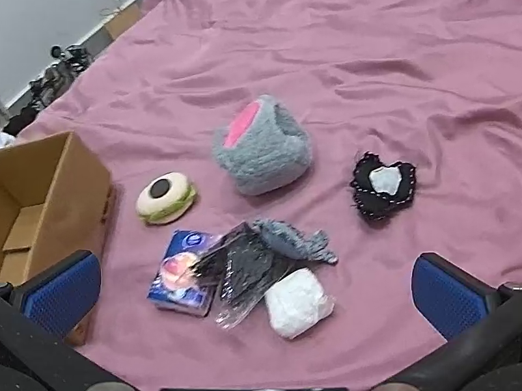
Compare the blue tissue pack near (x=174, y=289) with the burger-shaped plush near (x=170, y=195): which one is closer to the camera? Should be the blue tissue pack.
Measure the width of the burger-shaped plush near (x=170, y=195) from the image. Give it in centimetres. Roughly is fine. Probably around 6 centimetres.
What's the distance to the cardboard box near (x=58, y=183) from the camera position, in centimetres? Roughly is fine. 43 centimetres, roughly.
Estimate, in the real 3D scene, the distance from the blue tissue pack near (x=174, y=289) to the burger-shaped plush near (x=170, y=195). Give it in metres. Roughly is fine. Around 0.11 metres.
